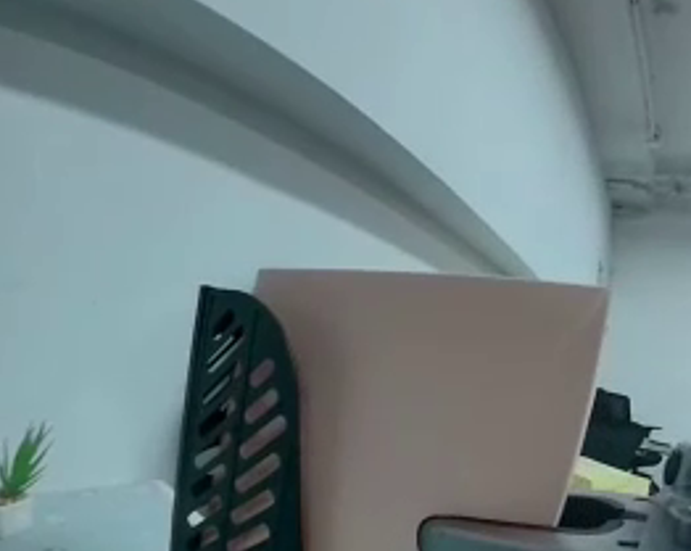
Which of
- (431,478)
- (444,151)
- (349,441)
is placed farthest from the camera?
(444,151)

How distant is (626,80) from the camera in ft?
8.287

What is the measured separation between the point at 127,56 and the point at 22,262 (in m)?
0.376

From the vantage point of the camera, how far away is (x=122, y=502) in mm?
463

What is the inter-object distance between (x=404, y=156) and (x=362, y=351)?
2.693ft

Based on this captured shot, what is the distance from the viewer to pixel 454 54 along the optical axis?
113.9 cm

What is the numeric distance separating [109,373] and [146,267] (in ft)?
0.602

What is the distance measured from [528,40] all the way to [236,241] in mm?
1787

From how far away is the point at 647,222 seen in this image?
13.048ft

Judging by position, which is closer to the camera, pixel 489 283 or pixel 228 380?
pixel 489 283

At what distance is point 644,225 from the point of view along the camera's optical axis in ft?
13.082

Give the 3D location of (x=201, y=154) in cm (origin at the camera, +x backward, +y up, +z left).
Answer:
(-70.4, 22.7, 25.4)

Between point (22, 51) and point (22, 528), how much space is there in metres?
0.660

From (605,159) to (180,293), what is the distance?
4077 millimetres

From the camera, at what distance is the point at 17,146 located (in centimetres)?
46.8

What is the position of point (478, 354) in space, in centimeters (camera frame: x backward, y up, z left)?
(-18.1, -3.5, -6.3)

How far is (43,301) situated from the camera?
1.604 feet

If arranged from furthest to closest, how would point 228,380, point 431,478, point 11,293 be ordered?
point 11,293 > point 228,380 > point 431,478

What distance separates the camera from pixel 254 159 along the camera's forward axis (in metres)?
0.795

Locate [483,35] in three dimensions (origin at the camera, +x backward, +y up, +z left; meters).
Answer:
(-1.324, 0.846, -0.477)

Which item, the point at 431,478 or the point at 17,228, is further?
the point at 17,228

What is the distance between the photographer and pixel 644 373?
11.850 feet

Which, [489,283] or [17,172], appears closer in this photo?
[489,283]
